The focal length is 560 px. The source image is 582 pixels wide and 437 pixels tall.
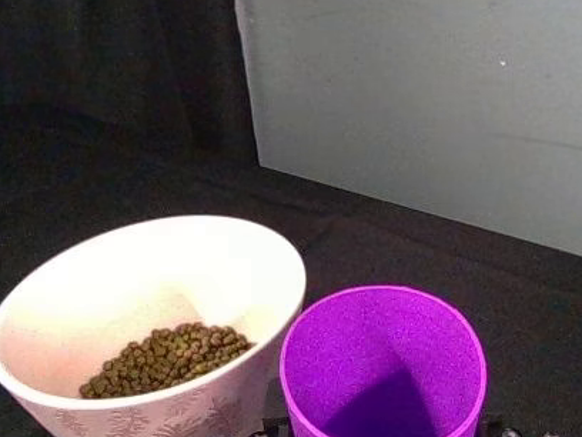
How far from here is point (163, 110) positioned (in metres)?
0.923

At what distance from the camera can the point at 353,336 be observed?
16.4cm

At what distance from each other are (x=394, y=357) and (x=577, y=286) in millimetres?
232

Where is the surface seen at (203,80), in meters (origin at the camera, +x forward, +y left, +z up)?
(0.902, 0.138, 0.220)

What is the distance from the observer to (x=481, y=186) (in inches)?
29.02

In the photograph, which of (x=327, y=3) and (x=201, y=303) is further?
(x=327, y=3)

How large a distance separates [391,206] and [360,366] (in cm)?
29.2

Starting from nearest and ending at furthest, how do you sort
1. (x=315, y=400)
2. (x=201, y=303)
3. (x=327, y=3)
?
1. (x=315, y=400)
2. (x=201, y=303)
3. (x=327, y=3)

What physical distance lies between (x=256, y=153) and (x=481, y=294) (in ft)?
2.218

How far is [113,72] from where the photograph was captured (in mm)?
868

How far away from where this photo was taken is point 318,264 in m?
0.398

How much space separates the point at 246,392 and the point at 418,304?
9.5cm

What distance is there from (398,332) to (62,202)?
17.41 inches

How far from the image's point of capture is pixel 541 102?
2.078 feet

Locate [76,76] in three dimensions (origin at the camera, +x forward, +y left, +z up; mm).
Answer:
(851, 316, 211)

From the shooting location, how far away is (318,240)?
0.421 metres

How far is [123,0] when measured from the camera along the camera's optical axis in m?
0.832

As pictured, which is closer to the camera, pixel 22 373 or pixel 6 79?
pixel 22 373

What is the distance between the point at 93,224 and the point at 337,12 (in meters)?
0.464

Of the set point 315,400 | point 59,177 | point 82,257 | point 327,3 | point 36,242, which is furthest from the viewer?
point 327,3

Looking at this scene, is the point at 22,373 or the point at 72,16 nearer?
the point at 22,373

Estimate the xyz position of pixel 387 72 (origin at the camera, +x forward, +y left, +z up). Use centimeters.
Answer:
(75.5, -13.3, 20.1)

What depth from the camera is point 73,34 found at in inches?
32.52
